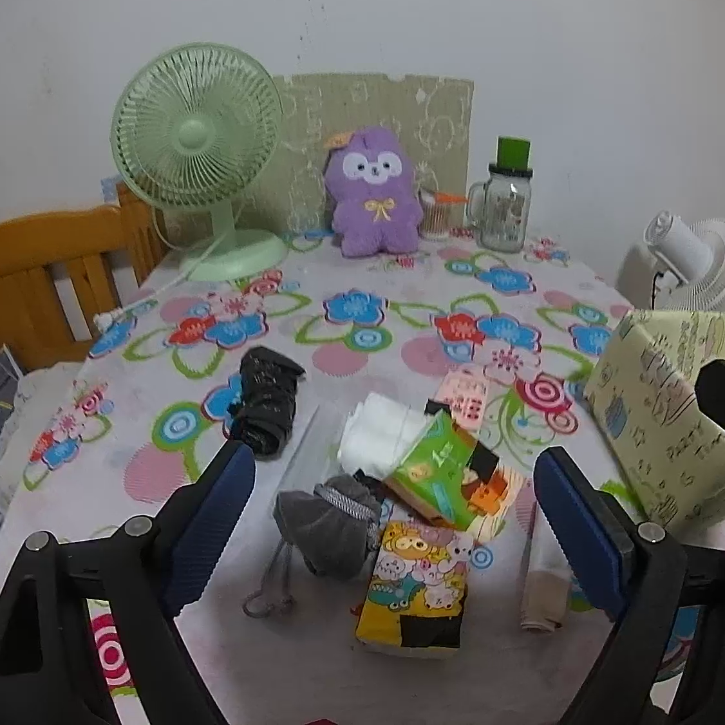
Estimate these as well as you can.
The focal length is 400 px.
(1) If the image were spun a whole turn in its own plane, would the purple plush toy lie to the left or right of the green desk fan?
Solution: right
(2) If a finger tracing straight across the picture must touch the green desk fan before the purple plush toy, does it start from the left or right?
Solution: left
